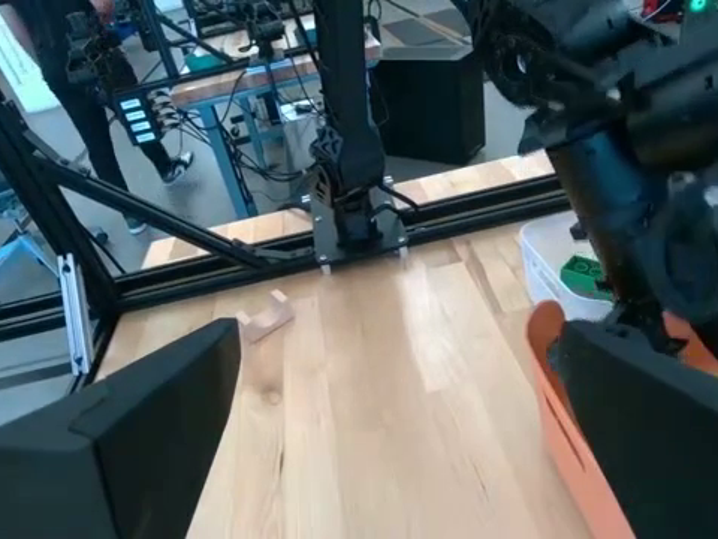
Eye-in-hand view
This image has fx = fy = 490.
farther target (the spot at [199, 424], the spot at [320, 464])	The spot at [320, 464]
the spot at [349, 497] vs the spot at [410, 129] farther	The spot at [410, 129]
range the spot at [199, 424] to the spot at [410, 129]	100.7 inches
the spot at [465, 59] distance from viewpoint	88.2 inches
distance camera to the spot at [108, 84]	66.1 inches
